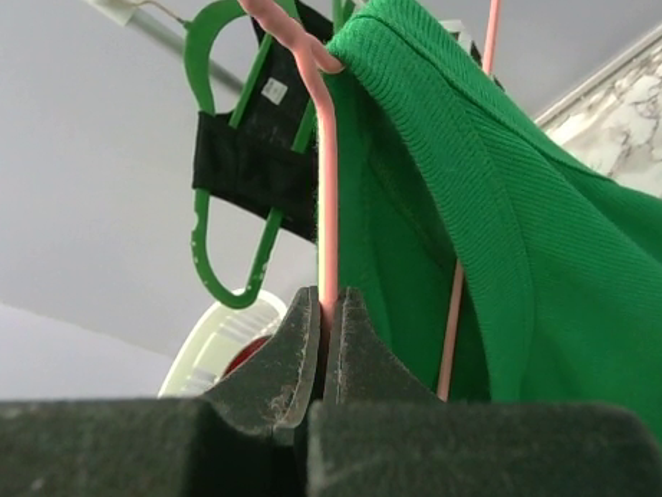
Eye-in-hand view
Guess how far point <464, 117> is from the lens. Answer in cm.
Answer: Close to 16 cm.
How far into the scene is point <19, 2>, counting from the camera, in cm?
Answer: That's 64 cm.
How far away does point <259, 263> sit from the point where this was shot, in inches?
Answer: It's roughly 18 in from the lens.
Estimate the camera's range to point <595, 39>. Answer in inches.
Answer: I'd say 28 in.
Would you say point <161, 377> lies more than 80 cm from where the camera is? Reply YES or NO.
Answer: YES.
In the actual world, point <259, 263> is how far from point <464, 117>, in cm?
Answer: I'd say 33 cm.
